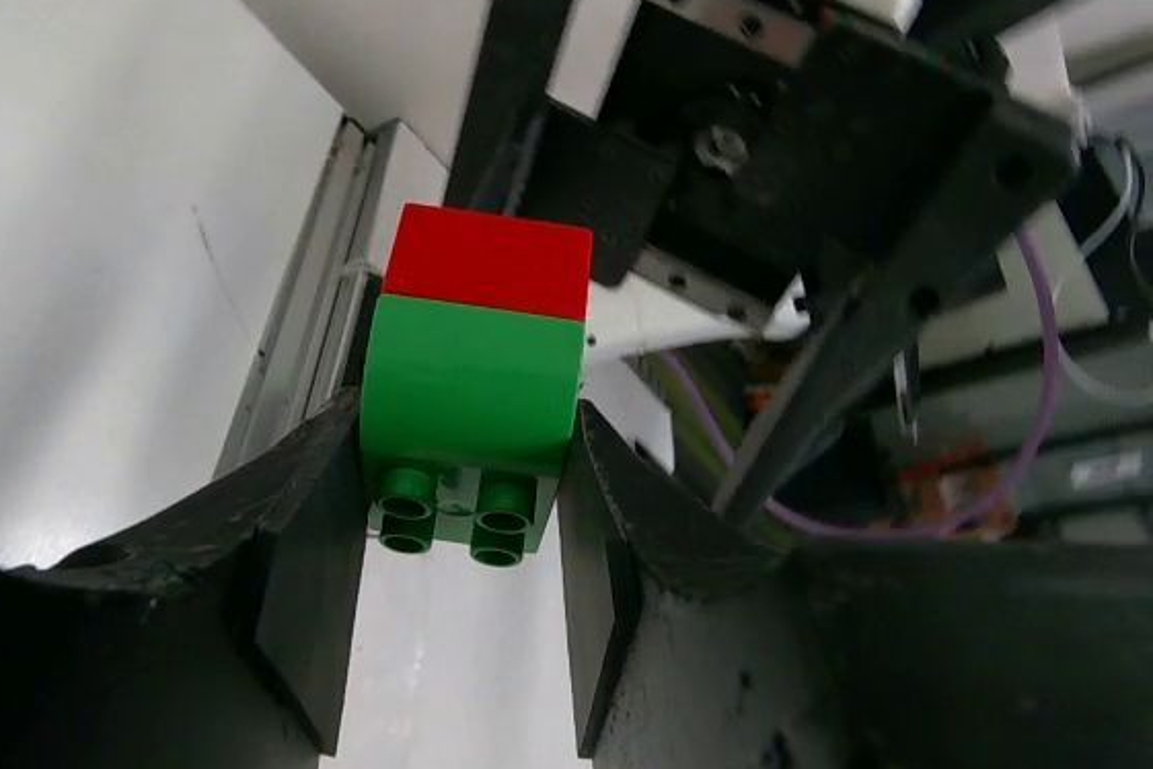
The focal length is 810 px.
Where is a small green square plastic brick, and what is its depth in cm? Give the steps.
Pixel: (469, 387)
Edge pixels: (362, 418), (566, 447)
Apparent size = sqrt((566 - 362)^2 + (447 - 418)^2) = 206 px
Actual size: about 3.1 cm
Depth = focal length * actual size / apparent size = 810 * 3.1 / 206 = 12.2 cm
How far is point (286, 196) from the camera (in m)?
0.641
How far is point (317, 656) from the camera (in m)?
0.102
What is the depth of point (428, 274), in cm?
12.6
